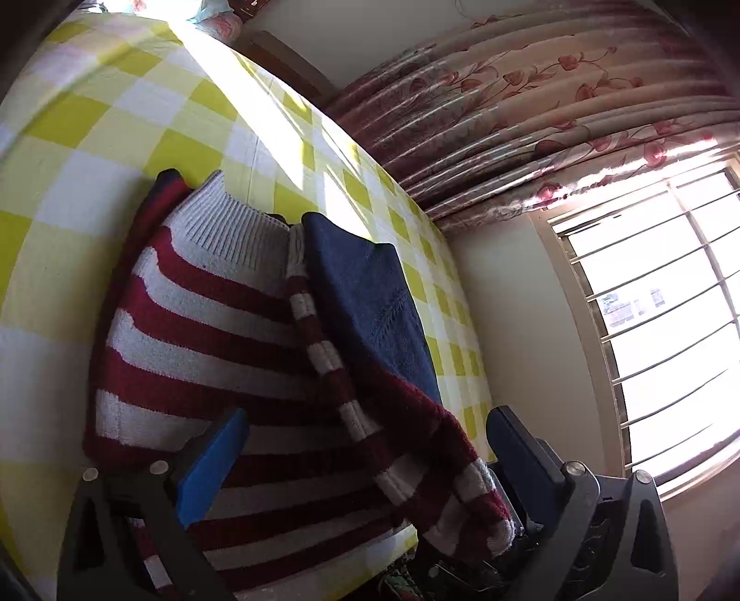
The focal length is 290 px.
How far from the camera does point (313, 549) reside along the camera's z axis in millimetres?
118

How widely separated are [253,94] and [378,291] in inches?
11.08

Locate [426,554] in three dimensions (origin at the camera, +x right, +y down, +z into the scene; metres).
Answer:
(0.030, 0.116, 0.106)

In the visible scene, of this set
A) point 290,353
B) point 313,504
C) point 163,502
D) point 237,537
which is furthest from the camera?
point 290,353

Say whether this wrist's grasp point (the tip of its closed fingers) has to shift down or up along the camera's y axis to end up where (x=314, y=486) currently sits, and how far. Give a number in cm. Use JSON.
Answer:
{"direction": "down", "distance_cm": 5.7}

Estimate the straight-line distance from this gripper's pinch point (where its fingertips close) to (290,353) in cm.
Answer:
5.8

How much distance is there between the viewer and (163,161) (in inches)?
5.14

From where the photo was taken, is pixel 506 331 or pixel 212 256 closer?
pixel 212 256

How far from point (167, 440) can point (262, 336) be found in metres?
0.079

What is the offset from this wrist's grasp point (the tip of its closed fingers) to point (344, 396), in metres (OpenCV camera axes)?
(-0.009, -0.004, -0.015)

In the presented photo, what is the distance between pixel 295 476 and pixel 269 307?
98mm

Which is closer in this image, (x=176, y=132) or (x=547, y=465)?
(x=547, y=465)

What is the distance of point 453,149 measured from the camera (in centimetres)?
76.1

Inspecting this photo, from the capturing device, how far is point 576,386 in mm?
517

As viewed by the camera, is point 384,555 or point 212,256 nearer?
point 212,256

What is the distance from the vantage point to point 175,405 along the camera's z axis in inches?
3.85

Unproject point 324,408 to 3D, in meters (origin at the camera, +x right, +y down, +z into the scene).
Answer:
(-0.026, 0.053, 0.168)

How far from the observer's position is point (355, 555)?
6.21 inches

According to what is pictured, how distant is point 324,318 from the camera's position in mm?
142

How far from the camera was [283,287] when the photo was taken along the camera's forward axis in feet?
0.581

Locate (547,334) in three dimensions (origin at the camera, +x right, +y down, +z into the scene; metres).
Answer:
(0.430, 0.028, 0.582)

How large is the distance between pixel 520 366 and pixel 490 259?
0.285 metres

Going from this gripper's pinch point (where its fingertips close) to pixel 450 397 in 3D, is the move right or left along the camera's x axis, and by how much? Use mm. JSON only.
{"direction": "right", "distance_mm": 120}

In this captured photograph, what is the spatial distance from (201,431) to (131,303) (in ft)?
0.213

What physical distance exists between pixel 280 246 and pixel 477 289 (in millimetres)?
616

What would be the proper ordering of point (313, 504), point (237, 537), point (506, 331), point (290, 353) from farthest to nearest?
point (506, 331) → point (290, 353) → point (313, 504) → point (237, 537)

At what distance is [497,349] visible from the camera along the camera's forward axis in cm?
64.1
